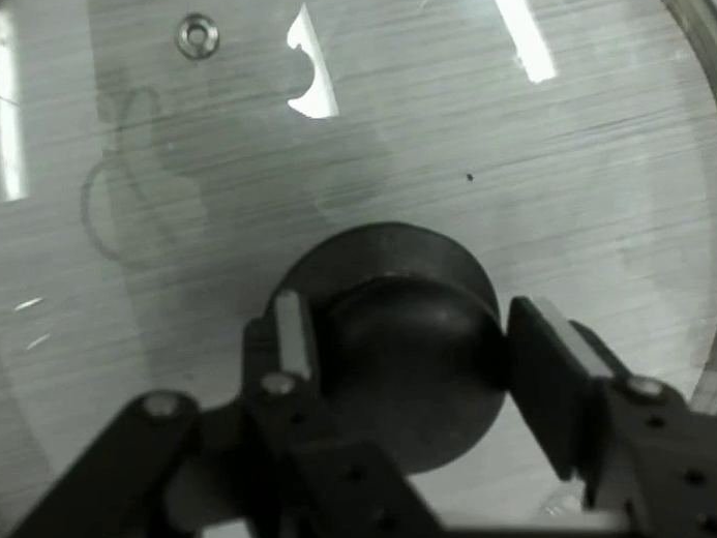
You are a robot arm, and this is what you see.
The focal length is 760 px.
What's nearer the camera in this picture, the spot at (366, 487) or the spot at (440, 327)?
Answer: the spot at (366, 487)
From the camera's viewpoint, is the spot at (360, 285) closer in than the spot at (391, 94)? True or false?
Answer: true
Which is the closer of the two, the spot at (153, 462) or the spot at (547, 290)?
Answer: the spot at (153, 462)
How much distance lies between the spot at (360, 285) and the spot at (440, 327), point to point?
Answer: 1.9 cm
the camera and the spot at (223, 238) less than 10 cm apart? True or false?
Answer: false
